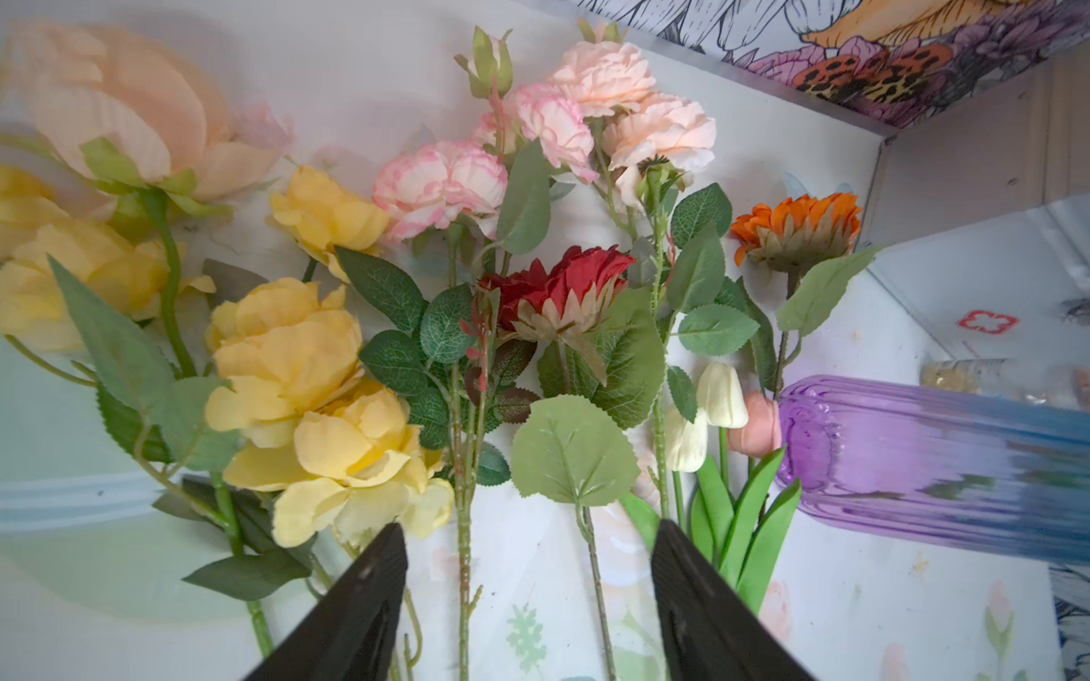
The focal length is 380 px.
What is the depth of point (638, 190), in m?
0.254
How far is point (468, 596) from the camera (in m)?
0.203
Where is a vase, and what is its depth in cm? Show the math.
Pixel: (943, 461)
Endpoints: (926, 542), (948, 392)
Span in pixels = √((948 − 926)² + (542 − 392)²) = 152 px
True span ≈ 8.6 cm
Distance = focal length × true span ÷ span in pixels = 380 × 8.6 ÷ 152 = 21.5 cm
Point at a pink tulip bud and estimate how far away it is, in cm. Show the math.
Pixel: (758, 424)
Endpoints: (748, 456), (771, 399)
Span in pixels = √((771 − 748)² + (456 − 399)²) = 61 px
True span ≈ 4.1 cm
Distance = focal length × true span ÷ span in pixels = 380 × 4.1 ÷ 61 = 25.5 cm
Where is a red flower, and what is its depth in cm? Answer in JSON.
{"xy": [554, 295], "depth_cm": 18.7}
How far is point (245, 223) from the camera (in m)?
0.192
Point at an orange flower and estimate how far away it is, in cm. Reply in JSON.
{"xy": [795, 230], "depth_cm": 27.3}
